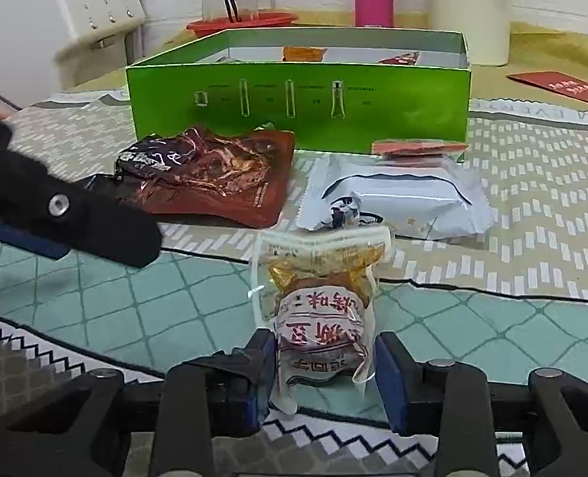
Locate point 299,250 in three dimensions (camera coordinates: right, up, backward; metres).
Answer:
(0.002, -0.004, -0.176)

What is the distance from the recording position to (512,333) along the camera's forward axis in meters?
0.188

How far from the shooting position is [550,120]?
1.390 ft

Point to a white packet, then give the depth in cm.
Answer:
(395,196), 24.9 cm

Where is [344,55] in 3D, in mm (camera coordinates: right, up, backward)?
(55, 205, -522)

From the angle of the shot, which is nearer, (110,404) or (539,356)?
(110,404)

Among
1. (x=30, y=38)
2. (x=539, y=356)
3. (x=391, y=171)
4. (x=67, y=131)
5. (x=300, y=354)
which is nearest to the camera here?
(x=300, y=354)

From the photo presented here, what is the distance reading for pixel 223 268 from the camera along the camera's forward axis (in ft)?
0.804

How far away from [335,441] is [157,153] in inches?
9.46

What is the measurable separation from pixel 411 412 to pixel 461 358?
9.7cm

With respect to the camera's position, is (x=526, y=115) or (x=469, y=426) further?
(x=526, y=115)

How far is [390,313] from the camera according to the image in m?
0.207

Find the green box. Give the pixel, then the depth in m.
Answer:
[300,97], 0.351 m

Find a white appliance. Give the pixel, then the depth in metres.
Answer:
[50, 12], 0.710 metres

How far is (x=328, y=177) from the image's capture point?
0.951ft

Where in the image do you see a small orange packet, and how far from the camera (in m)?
[415,150], 0.273 m

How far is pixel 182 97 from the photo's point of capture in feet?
1.248

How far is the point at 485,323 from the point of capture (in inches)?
7.68

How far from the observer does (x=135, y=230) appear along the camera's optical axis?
142mm

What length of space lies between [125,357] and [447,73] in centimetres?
26.5

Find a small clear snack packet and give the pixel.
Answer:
[323,314]

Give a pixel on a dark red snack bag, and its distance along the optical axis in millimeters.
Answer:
[214, 173], 315 millimeters
